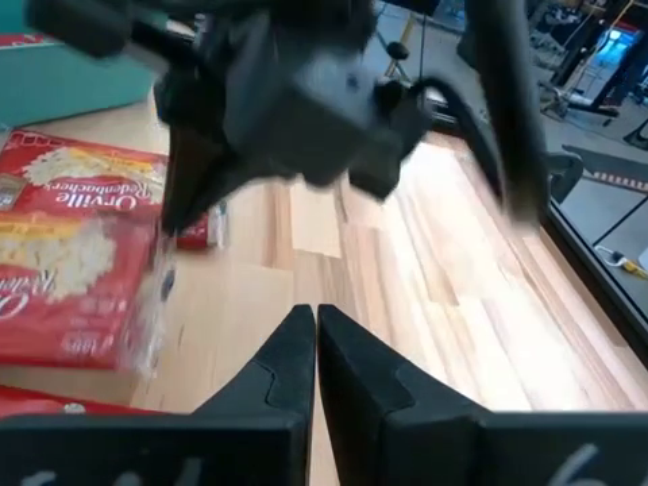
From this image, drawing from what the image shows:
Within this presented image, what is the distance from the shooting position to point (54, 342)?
0.176 m

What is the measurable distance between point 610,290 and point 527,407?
18.3cm

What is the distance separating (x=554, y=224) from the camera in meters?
0.496

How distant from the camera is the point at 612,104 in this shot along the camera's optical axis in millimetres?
4061

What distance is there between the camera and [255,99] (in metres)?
0.144

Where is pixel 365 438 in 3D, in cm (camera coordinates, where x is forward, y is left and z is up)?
(6.9, -0.6, -3.0)

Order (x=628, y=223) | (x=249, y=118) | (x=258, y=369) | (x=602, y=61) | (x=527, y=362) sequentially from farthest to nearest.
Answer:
(x=602, y=61) → (x=628, y=223) → (x=527, y=362) → (x=249, y=118) → (x=258, y=369)

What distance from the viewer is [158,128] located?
0.413m

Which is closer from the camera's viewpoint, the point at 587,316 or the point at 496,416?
the point at 496,416

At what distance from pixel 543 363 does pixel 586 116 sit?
441.4 cm

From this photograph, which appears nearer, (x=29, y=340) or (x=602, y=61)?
(x=29, y=340)

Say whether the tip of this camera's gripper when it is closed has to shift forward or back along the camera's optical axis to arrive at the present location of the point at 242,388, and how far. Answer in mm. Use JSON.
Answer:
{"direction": "back", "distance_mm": 47}

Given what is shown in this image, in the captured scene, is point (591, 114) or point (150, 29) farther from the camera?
point (591, 114)

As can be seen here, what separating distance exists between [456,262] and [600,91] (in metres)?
4.424

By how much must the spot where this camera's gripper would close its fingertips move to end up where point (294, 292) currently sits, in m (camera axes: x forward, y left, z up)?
(0.199, 0.020, -0.016)

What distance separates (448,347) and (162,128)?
324 millimetres

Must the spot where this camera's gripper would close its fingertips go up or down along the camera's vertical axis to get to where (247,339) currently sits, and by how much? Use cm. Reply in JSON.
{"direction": "down", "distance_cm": 4.0}

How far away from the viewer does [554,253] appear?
469 mm

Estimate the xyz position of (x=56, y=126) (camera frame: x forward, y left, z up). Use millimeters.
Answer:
(362, 238, 104)

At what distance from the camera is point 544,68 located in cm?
397.1

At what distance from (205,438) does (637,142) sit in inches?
188.33

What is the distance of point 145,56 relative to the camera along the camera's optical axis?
17.9cm

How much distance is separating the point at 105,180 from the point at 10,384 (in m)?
0.164

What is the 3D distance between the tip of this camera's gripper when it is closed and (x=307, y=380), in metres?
0.043

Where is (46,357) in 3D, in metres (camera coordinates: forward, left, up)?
(0.173, 0.118, -0.049)

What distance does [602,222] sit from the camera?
2.553 meters

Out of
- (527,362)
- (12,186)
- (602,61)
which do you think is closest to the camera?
(12,186)
